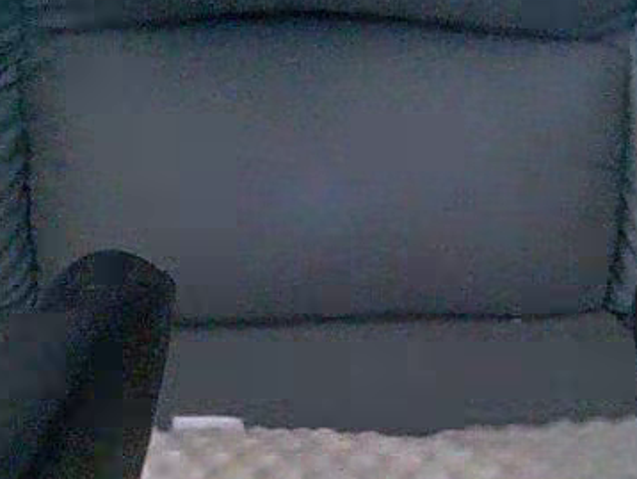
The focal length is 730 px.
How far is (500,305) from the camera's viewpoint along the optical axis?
623 mm

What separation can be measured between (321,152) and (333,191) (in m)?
0.03

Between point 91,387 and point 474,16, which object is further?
point 474,16

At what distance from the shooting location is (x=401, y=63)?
23.23 inches

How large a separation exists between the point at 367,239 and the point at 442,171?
84 mm

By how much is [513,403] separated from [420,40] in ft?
0.99

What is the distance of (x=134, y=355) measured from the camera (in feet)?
0.27

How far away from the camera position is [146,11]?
564 millimetres

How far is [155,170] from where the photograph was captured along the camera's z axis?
57.0 centimetres

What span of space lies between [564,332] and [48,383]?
60.6cm

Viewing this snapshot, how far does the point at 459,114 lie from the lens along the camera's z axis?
1.952ft

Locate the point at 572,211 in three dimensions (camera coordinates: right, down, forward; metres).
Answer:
(0.225, -0.025, 0.625)

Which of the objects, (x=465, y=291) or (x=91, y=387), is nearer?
(x=91, y=387)

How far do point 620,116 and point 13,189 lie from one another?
0.51 meters

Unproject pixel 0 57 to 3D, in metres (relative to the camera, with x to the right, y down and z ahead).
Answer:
(-0.242, -0.139, 0.564)

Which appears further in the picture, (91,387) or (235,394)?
(235,394)

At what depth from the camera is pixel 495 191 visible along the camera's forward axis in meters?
0.60

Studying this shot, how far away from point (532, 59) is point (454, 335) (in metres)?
0.24

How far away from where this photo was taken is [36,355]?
0.07 meters

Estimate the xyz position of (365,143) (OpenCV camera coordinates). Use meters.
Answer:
(0.039, -0.077, 0.582)

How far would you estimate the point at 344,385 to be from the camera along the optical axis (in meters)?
0.53
